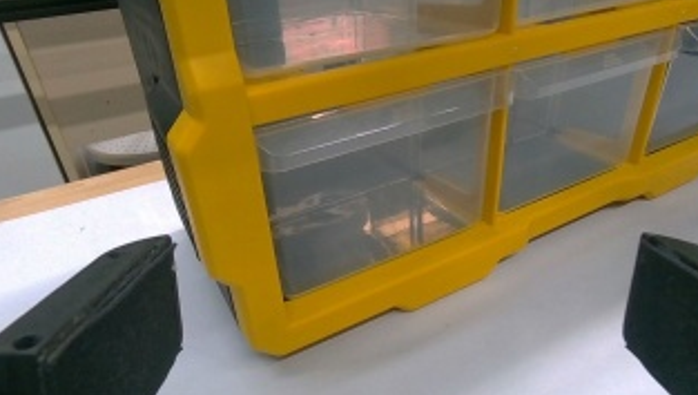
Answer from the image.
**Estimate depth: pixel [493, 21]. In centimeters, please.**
Close to 20.6 centimeters.

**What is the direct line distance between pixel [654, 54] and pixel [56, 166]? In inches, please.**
Roughly 52.4 inches.

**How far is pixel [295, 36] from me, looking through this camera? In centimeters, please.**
Around 16.6 centimeters.

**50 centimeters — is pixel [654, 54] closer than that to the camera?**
yes

